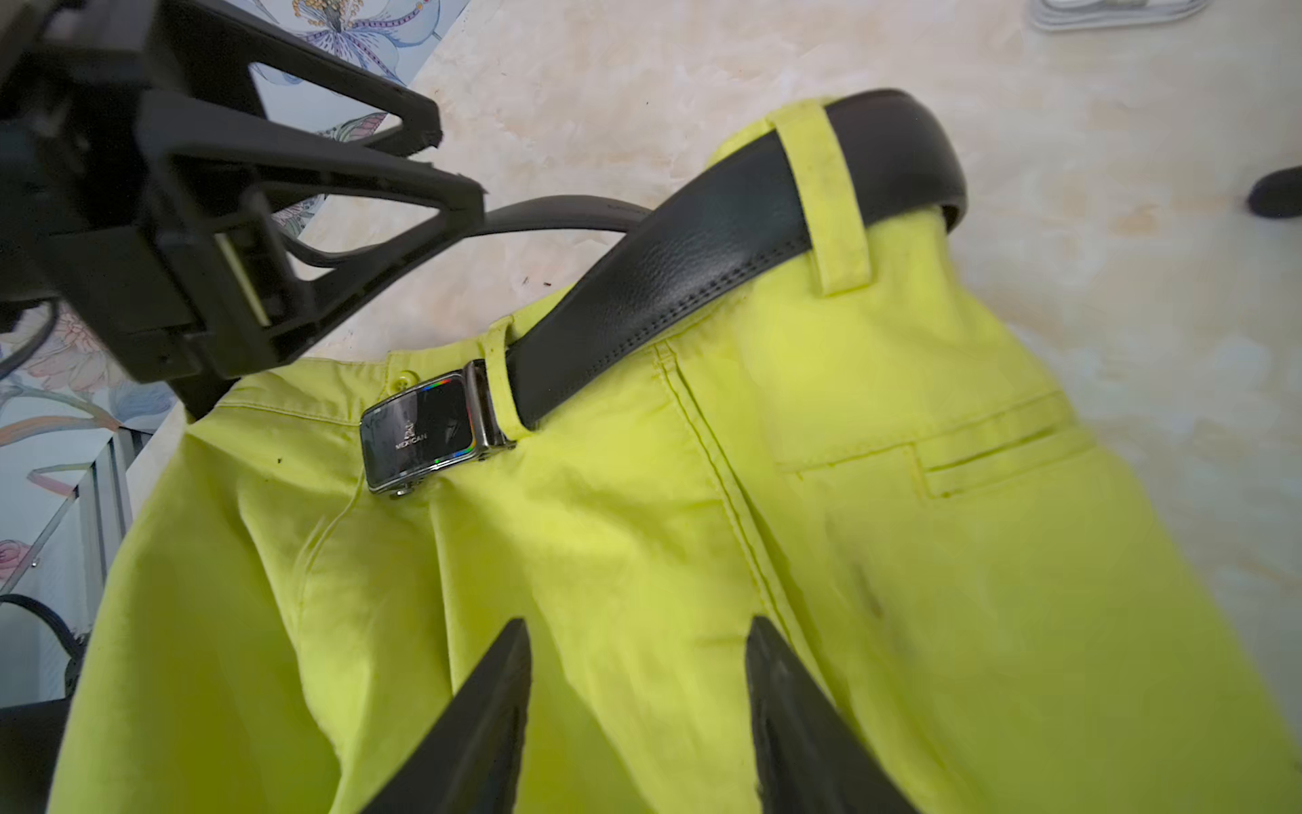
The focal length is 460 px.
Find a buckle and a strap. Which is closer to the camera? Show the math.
Buckle: at (431, 428), depth ≈ 19.3 cm
Strap: at (730, 227), depth ≈ 12.1 cm
Compare the depths: 12.1 < 19.3
Answer: strap
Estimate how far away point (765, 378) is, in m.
0.132
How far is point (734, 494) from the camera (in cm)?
16.1
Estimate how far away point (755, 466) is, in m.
0.159
